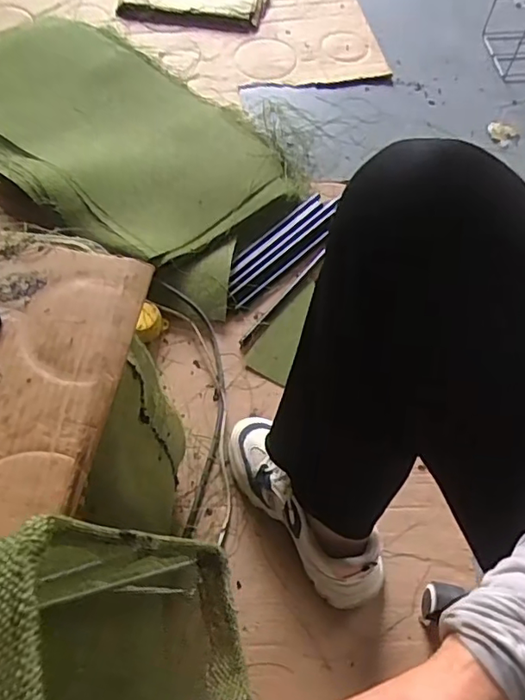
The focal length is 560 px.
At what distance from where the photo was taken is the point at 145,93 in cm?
98.7

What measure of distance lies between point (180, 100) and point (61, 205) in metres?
0.32

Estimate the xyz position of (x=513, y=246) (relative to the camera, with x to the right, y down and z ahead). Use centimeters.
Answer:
(16.4, -6.7, 37.0)

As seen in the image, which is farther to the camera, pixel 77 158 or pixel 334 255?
pixel 77 158

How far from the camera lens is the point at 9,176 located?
0.87 meters

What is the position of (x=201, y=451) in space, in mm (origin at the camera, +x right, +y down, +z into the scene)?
(-82, 136, 729)

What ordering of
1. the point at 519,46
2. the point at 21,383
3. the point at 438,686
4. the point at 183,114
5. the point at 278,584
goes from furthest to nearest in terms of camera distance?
the point at 519,46
the point at 183,114
the point at 278,584
the point at 21,383
the point at 438,686

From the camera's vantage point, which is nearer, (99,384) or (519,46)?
(99,384)

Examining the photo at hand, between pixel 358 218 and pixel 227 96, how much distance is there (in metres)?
0.78

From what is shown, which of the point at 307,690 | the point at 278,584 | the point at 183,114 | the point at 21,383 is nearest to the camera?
the point at 21,383

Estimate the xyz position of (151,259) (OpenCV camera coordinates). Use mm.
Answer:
(-159, -127, 805)

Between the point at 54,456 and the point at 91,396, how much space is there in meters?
0.05

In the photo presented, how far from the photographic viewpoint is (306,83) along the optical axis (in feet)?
3.56

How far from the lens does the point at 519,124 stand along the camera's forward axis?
1.06m

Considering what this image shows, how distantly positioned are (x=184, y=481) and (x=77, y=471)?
350 millimetres

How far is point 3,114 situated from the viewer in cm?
94.6

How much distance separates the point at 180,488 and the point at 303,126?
668 mm

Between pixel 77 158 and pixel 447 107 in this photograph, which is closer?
pixel 77 158

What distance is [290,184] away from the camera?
0.93 meters

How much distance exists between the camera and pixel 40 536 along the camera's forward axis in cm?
14.4

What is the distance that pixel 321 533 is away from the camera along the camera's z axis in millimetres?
583

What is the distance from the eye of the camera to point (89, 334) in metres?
0.42

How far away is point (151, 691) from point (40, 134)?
0.90 metres
